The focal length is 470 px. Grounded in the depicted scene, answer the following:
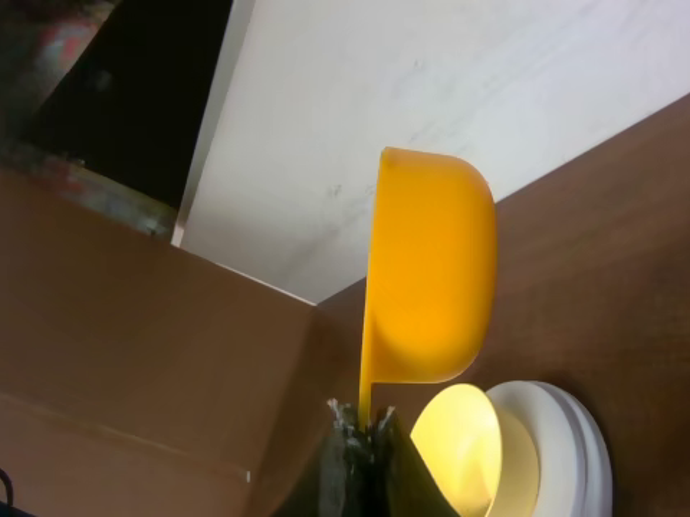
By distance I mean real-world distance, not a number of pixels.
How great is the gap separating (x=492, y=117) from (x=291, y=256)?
581 millimetres

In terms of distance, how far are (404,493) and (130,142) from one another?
1.109 m

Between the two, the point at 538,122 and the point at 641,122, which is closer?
the point at 641,122

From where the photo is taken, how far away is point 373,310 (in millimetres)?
101

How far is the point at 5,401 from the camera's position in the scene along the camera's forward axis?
3.010ft

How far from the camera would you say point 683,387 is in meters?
0.287

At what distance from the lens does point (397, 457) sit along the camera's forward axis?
69 mm

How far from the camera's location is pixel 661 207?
0.362 meters

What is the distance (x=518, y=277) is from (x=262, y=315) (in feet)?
2.498

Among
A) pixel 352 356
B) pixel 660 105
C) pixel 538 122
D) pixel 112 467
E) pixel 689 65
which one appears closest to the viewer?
pixel 689 65

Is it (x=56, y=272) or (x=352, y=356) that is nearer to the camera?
(x=352, y=356)

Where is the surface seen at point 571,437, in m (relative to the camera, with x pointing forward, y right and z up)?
(0.304, 0.153, -0.121)

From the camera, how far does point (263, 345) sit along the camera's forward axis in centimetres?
111.8

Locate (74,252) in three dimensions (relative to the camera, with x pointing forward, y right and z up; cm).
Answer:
(104.3, -58.6, 1.4)

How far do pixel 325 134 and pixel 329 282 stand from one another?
48.4 cm

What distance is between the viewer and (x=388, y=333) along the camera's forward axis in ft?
0.333

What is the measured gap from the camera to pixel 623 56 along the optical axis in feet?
1.249

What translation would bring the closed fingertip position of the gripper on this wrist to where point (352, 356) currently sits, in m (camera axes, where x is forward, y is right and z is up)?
(0.723, 0.009, -0.138)

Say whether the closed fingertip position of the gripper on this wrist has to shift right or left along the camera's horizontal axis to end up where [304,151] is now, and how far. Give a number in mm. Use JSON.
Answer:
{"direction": "left", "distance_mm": 61}

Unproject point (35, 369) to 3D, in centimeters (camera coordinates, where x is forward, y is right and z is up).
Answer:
(94.9, -60.8, -21.9)

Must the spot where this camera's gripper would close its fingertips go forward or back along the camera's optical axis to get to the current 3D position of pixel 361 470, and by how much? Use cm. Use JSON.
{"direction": "back", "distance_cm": 2.0}

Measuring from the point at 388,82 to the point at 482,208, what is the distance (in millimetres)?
422

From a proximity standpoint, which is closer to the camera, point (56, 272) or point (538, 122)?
point (538, 122)

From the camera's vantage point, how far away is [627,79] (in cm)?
39.7

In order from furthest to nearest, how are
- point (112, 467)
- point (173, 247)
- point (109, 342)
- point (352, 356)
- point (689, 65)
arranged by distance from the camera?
1. point (173, 247)
2. point (109, 342)
3. point (112, 467)
4. point (352, 356)
5. point (689, 65)

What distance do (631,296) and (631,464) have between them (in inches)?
4.98

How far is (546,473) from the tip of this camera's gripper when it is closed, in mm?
273
